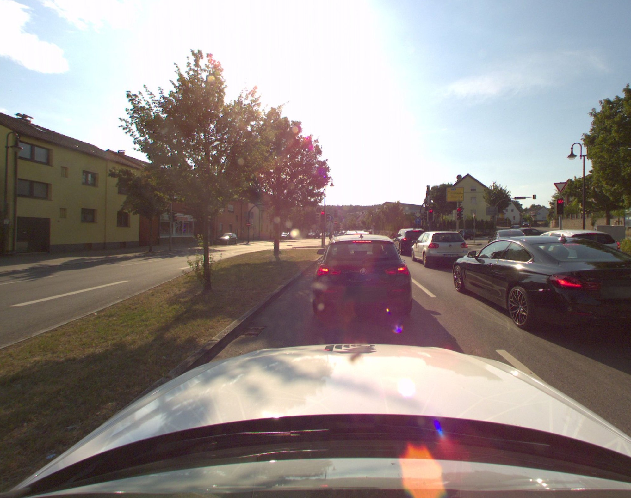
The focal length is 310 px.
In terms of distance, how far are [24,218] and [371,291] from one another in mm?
23684

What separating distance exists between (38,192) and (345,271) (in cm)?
2489

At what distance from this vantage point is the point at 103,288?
9175mm

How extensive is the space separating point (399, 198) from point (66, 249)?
51746mm

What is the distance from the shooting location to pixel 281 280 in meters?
8.93

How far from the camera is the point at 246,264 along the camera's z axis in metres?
13.9

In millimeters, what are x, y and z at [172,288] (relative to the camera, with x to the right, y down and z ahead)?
(-3529, 950, 8208)

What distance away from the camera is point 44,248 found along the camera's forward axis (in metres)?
21.6

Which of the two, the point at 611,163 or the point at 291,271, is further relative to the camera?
the point at 611,163

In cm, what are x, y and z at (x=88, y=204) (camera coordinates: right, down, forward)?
(-1656, -331, 2432)

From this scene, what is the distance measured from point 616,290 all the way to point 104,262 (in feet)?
68.9

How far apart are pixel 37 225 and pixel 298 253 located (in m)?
16.3

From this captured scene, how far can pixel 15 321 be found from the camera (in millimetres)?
5933

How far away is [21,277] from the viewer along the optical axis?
12.1 meters

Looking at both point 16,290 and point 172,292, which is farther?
point 16,290

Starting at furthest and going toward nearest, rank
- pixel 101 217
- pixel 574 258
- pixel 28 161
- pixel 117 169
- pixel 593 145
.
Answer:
pixel 101 217 → pixel 117 169 → pixel 28 161 → pixel 593 145 → pixel 574 258

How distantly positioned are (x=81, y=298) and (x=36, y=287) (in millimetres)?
3465

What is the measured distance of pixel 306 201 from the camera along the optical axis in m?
17.2

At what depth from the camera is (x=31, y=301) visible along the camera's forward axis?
777 cm

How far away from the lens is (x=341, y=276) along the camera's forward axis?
501 cm

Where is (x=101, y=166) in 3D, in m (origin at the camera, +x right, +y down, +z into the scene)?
(-16.41, -6.43, 25.29)

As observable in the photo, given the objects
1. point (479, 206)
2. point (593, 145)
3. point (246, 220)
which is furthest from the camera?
point (479, 206)

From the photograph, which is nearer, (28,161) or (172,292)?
(172,292)
